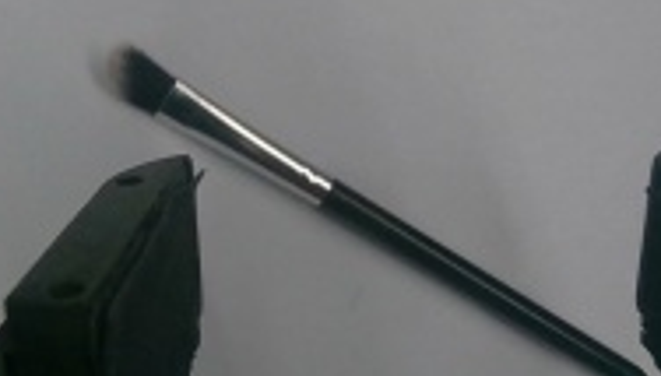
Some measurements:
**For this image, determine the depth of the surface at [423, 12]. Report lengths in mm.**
191 mm or so.

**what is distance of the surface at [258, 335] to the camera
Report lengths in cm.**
I'd estimate 17 cm.

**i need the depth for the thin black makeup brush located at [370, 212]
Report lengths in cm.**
Looks like 18 cm.

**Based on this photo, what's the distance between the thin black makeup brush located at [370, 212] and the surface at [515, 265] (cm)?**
Around 5 cm, point to point.

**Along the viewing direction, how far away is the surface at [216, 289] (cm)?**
17 cm.

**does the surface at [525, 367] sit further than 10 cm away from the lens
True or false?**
True

